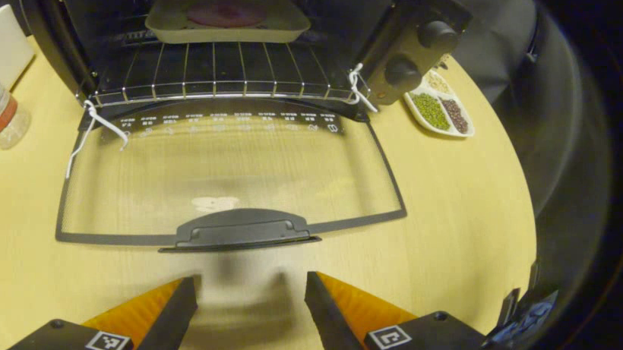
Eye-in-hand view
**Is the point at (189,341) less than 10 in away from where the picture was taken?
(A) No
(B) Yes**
B

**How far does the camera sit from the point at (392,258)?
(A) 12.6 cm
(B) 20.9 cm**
B

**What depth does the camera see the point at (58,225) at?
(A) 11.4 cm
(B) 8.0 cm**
A

